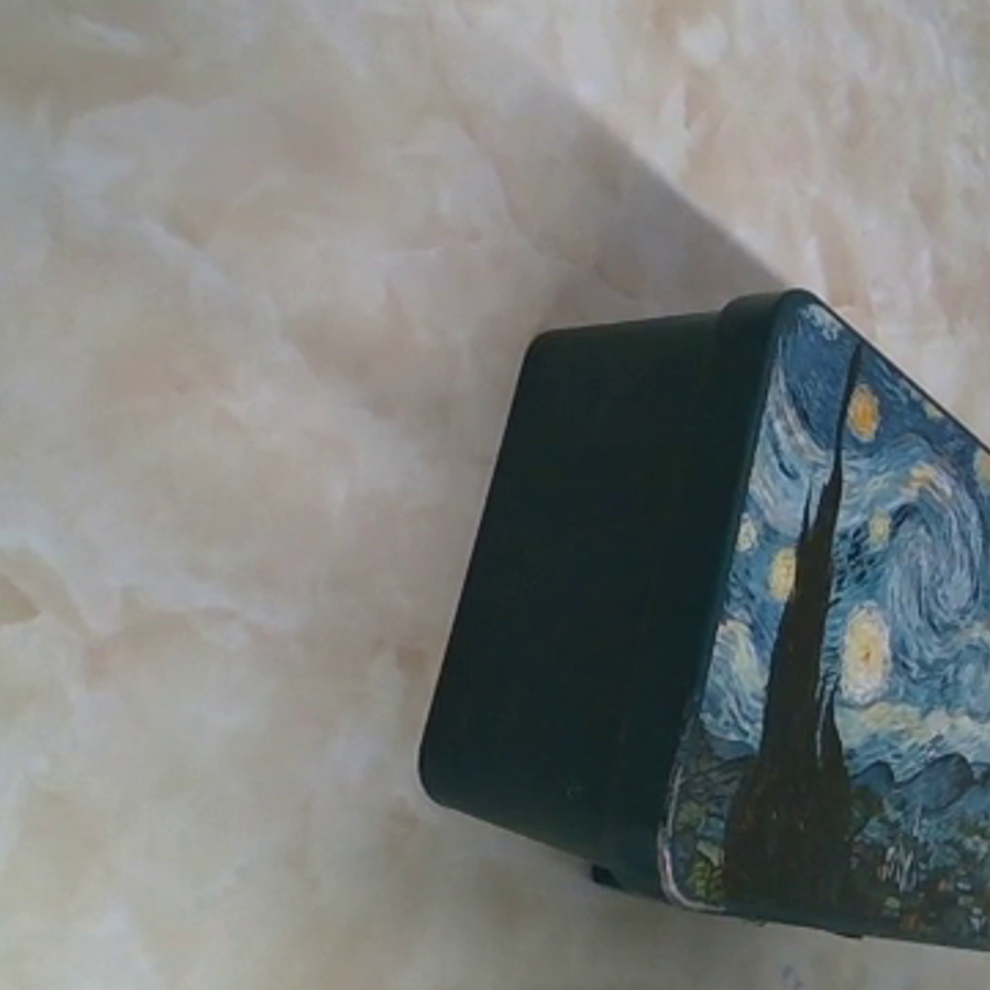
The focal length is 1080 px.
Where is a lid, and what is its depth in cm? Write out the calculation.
Position in the image: (862, 739)
Edge pixels: (820, 921), (936, 408)
Size in pixels = sqrt((936 - 820)**2 + (921 - 408)**2) = 526 px
True size ~ 12.5 cm
Distance = focal length * true size / size in pixels = 1080 * 12.5 / 526 = 25.7 cm
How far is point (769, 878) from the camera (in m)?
0.220
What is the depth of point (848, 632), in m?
0.241
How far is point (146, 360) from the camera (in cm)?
21.0
